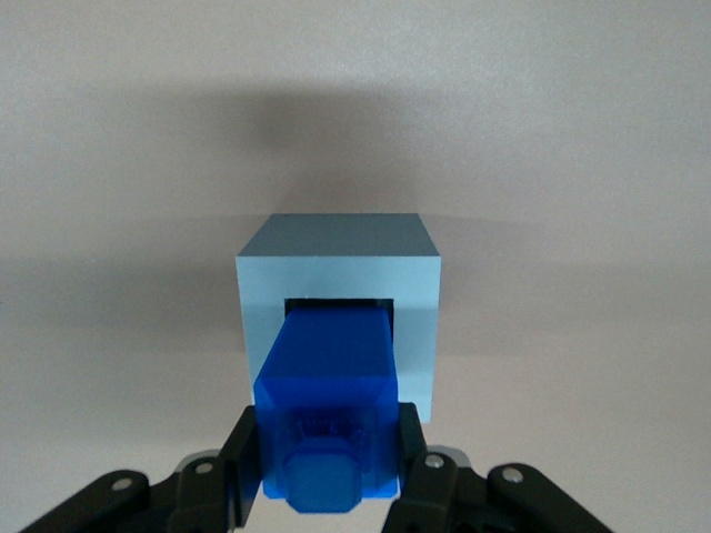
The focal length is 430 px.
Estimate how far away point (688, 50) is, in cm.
23.6
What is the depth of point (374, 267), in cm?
19.2
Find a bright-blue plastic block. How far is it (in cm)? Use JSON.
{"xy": [327, 380], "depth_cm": 13.7}
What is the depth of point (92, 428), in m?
0.317
